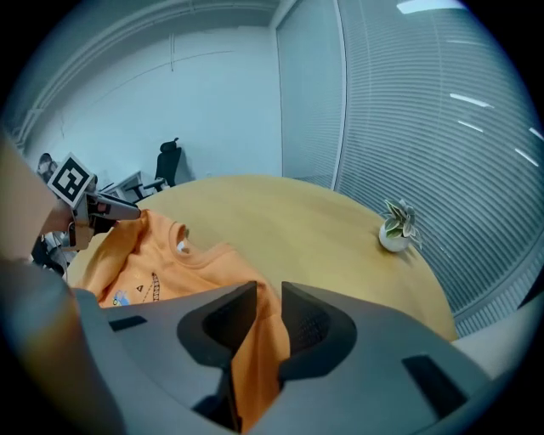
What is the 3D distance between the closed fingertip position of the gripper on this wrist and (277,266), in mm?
93

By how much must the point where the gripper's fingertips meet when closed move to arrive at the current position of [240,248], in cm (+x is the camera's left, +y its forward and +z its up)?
(4.3, 12.0, -0.1)

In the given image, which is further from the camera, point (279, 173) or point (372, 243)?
point (279, 173)

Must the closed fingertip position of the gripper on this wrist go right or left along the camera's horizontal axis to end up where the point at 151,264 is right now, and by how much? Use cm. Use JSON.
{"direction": "left", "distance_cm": 19.3}

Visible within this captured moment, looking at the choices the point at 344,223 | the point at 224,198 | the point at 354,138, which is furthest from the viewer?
the point at 354,138

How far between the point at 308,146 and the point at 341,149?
442mm

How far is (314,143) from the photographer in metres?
1.01

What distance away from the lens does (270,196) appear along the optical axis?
1.241 ft

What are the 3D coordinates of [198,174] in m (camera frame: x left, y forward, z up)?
(1.063, 1.758, 0.676)

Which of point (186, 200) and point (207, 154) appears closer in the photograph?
point (186, 200)

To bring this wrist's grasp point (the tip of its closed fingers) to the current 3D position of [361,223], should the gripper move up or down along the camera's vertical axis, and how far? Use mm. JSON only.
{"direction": "up", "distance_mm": 43}

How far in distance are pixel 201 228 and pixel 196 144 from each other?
1.83m

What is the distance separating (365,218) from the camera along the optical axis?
278mm

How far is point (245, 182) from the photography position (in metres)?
0.48

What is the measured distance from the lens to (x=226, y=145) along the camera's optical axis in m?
1.60

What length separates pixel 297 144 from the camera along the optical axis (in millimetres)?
1271

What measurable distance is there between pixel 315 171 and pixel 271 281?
1.16 m

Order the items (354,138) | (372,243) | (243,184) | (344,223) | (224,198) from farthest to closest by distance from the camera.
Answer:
1. (354,138)
2. (243,184)
3. (224,198)
4. (344,223)
5. (372,243)

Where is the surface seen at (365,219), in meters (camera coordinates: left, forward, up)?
(-0.243, 0.275, -0.002)

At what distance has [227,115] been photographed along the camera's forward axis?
1.37m

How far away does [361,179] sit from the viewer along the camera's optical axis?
67.1cm

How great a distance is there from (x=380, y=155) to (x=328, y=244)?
0.67 m

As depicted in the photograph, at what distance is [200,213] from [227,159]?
1.67 meters

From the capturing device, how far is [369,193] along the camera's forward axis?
0.64 m

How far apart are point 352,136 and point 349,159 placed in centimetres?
14.8

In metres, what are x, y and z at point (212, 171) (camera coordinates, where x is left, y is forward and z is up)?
(0.843, 1.768, 0.716)

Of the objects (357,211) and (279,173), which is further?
(279,173)
